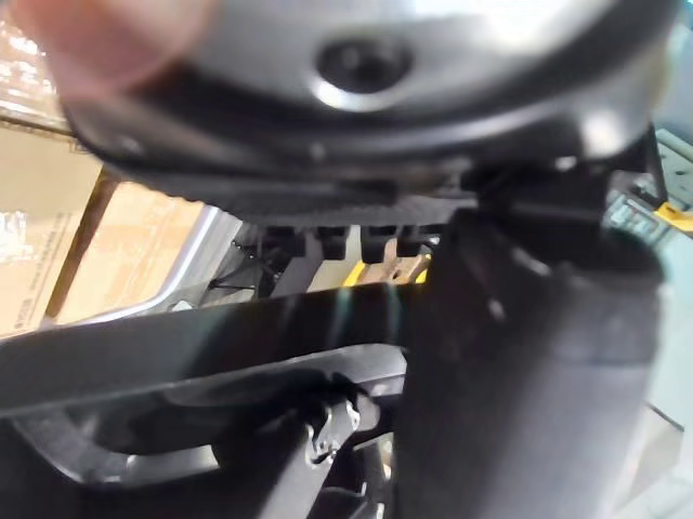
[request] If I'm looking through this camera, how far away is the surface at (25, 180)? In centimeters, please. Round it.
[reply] 31 centimeters.
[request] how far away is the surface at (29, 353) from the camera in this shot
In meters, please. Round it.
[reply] 0.10 meters.
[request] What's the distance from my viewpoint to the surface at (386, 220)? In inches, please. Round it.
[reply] 3 inches.
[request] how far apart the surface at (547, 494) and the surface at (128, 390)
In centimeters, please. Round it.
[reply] 11 centimeters.
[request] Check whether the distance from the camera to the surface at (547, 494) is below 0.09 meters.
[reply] Yes.
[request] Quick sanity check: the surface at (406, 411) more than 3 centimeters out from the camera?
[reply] Yes.
